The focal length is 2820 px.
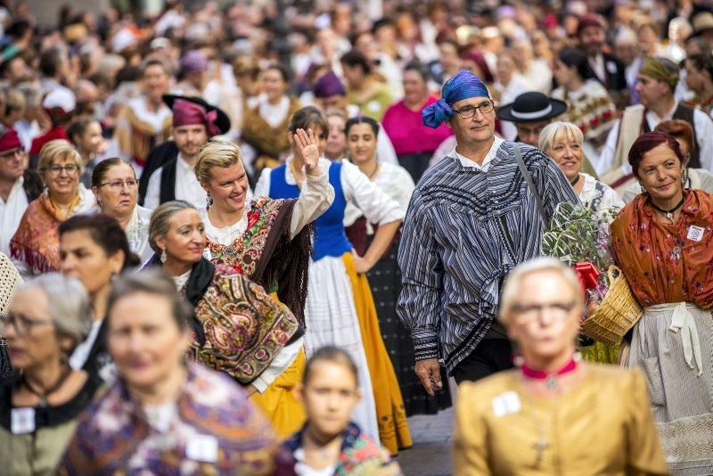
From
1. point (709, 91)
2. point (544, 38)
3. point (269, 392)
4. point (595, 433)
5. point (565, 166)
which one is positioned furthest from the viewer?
point (544, 38)

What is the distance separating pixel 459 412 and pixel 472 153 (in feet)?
15.0

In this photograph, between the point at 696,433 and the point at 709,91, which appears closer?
the point at 696,433

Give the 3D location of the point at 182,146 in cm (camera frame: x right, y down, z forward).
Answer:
(-125, -66, 2028)

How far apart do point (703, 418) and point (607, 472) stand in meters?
5.25

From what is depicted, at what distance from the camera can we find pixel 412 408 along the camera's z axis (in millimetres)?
20609

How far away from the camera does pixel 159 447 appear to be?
9047mm

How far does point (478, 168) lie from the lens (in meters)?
14.1

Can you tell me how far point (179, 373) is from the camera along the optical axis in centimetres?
923

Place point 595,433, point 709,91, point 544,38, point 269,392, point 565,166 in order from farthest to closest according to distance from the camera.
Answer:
1. point 544,38
2. point 709,91
3. point 565,166
4. point 269,392
5. point 595,433

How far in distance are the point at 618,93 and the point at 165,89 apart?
4.50 meters

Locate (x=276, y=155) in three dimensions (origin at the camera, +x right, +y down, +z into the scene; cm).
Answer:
(-76, -78, 2675)

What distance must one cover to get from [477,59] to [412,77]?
4.69 metres

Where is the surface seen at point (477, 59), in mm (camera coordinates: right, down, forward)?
(1323, -1957, 30891)

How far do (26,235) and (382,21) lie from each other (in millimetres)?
22879

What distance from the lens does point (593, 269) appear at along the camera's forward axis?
46.3ft

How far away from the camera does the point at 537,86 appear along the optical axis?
33.0m

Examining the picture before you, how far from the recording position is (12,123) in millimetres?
25875

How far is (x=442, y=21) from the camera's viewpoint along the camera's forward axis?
1823 inches

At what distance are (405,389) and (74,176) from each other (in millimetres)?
3131

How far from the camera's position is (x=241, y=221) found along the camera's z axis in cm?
1513

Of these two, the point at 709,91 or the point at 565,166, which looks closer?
the point at 565,166

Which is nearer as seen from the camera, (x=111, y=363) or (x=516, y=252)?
(x=111, y=363)
